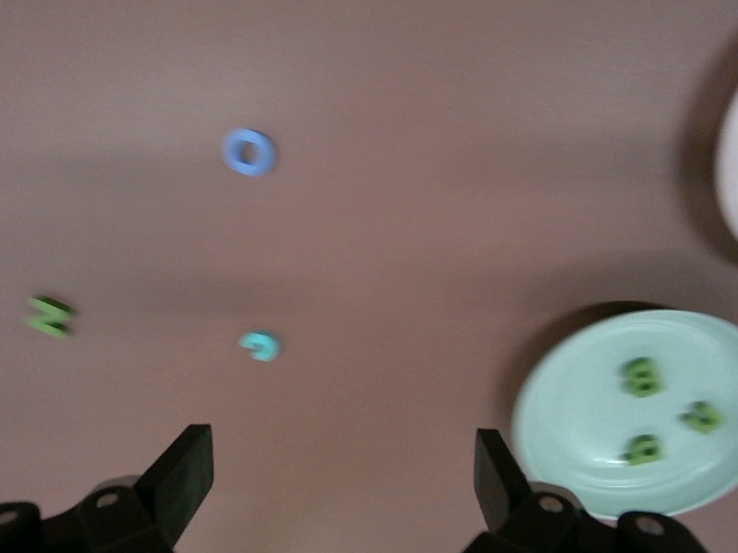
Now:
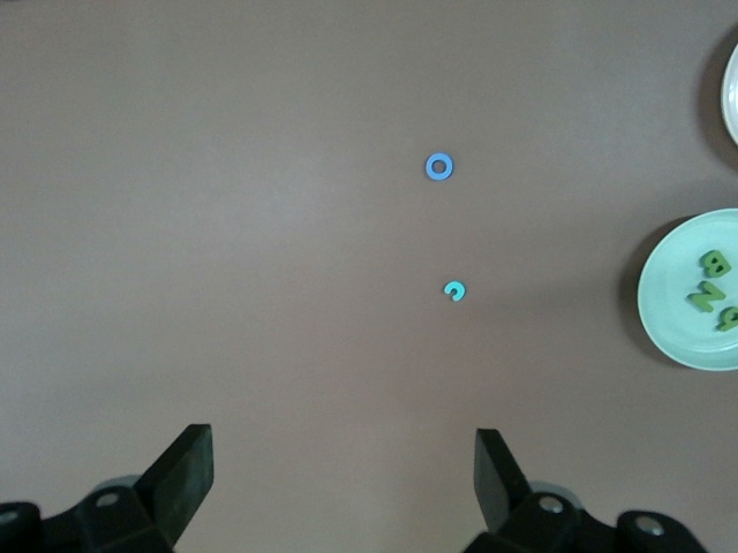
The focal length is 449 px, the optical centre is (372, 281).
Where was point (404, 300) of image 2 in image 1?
[183, 345]
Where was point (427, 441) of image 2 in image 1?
[212, 524]
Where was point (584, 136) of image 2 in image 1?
[488, 143]
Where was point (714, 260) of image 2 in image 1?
[641, 375]
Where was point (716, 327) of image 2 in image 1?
[620, 457]
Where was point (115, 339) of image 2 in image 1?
out of view
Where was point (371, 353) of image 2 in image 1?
[137, 407]
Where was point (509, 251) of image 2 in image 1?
[344, 304]
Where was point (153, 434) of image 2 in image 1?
out of view
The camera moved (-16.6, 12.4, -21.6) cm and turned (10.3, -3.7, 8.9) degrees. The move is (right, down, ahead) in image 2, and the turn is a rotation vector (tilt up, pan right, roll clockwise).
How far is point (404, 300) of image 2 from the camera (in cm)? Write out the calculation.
Match in image 1: (183, 345)
Lens distortion: small
With the camera's turn undone = (183, 345) rotated by (-10.3, 3.7, -8.9) degrees = (227, 455)
Parallax in x = 227 − 404 = -177 px
Pixels from centre = 227 − 372 = -145 px
Depth = (focal length × move right − pixels from centre × move ahead) ÷ parallax = (449 × (-16.6) − (-145) × (-21.6)) ÷ (-177) = (-7453.4 − 3132) ÷ (-177) = -10585.4 ÷ (-177) = 59.8 cm
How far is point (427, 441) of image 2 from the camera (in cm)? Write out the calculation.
Match in image 1: (212, 524)
Lens distortion: small
With the camera's turn undone = (212, 524) rotated by (-10.3, 3.7, -8.9) degrees = (276, 658)
Parallax in y = 658 − 441 = 217 px
Pixels from centre = 658 − 281 = 377 px
Depth = (focal length × move down − pixels from centre × move ahead) ÷ parallax = (449 × 12.4 − 377 × (-21.6)) ÷ 217 = (5567.6 − (-8143.2)) ÷ 217 = 13710.8 ÷ 217 = 63.2 cm
